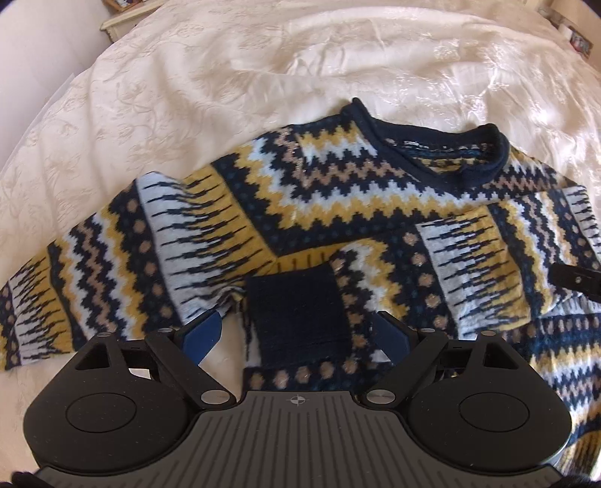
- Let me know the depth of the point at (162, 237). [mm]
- about 185mm
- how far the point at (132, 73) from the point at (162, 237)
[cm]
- about 35.4cm
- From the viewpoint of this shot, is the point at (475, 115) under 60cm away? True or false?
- true
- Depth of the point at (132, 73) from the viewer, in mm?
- about 326mm
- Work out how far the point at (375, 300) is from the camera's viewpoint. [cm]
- about 19.2cm
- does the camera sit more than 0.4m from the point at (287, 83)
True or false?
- false
